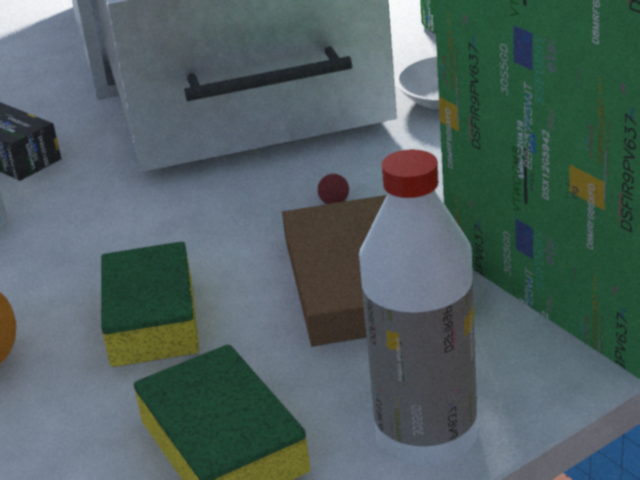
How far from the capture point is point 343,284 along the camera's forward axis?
0.866 m

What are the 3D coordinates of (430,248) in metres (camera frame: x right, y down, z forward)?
(0.059, 0.005, 0.675)

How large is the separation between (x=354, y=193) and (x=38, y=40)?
0.502 m

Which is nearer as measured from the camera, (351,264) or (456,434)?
(456,434)

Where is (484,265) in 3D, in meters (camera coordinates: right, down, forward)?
(0.117, 0.018, 0.897)

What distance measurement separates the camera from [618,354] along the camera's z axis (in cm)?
80.3

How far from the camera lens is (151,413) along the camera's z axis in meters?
0.767

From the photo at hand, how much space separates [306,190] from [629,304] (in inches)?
13.27

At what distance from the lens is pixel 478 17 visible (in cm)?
79.5

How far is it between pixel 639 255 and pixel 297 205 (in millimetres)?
339

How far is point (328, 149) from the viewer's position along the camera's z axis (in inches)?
42.84

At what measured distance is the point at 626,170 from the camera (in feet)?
2.396

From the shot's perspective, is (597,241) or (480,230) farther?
(480,230)

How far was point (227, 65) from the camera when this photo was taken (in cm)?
102.7

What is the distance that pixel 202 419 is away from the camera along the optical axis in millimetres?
750

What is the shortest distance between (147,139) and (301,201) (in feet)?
0.459

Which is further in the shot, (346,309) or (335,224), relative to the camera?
(335,224)
